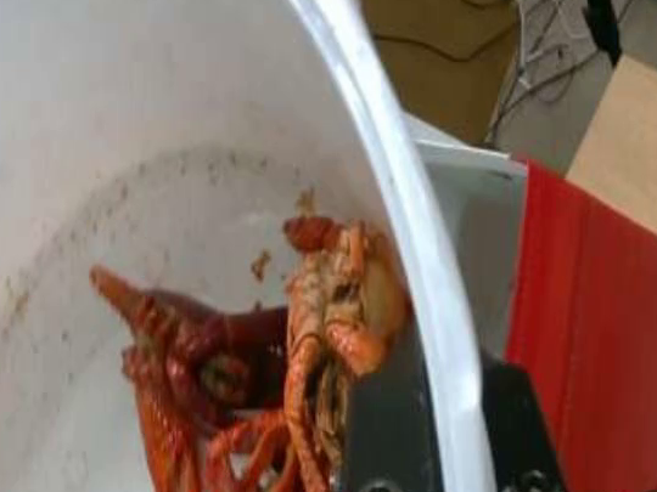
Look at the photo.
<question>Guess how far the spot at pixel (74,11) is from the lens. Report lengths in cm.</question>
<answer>19.9 cm</answer>
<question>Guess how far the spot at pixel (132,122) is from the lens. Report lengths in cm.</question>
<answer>21.4 cm</answer>
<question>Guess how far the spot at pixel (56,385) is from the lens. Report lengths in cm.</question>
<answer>22.9 cm</answer>
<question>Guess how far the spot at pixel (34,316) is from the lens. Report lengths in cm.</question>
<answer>23.3 cm</answer>
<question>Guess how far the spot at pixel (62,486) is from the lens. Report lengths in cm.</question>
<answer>22.2 cm</answer>
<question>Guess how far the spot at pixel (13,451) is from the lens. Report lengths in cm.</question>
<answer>22.7 cm</answer>
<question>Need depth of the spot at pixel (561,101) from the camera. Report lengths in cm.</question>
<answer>146.5 cm</answer>
